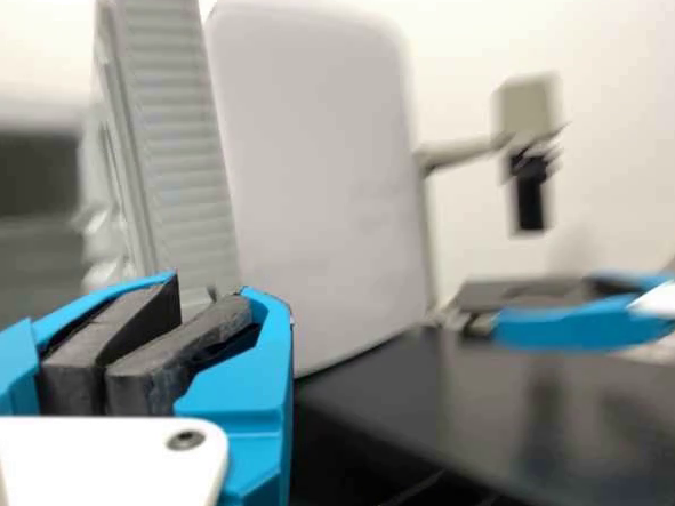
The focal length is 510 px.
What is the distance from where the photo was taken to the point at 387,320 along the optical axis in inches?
20.17

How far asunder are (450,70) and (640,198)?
16.73 inches

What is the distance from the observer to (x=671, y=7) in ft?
2.420

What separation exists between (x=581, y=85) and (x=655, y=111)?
0.399 feet

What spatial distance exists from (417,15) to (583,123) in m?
0.410

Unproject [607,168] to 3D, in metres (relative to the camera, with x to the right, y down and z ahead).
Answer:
(0.442, -0.139, 0.846)

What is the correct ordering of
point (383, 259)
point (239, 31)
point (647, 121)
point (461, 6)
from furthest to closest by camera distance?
1. point (461, 6)
2. point (647, 121)
3. point (383, 259)
4. point (239, 31)

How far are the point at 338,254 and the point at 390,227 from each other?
70 millimetres

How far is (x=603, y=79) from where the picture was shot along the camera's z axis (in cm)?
82.4

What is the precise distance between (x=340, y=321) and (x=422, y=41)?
2.548ft

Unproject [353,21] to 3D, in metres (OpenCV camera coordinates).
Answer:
(0.015, -0.213, 0.476)

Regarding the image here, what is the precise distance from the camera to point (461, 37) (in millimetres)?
986

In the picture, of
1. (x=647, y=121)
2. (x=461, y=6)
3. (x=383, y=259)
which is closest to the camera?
(x=383, y=259)

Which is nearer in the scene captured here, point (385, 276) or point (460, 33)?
point (385, 276)

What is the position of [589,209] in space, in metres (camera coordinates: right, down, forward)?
(0.430, -0.074, 0.878)

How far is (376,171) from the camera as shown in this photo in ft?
1.622

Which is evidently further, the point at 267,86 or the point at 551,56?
the point at 551,56

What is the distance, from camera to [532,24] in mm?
887

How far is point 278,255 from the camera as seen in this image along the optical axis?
0.428m

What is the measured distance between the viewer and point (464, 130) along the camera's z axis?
1.020 metres

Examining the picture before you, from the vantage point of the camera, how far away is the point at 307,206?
44.6 centimetres

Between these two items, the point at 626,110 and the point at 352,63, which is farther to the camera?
the point at 626,110

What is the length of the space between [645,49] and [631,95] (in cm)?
6.7
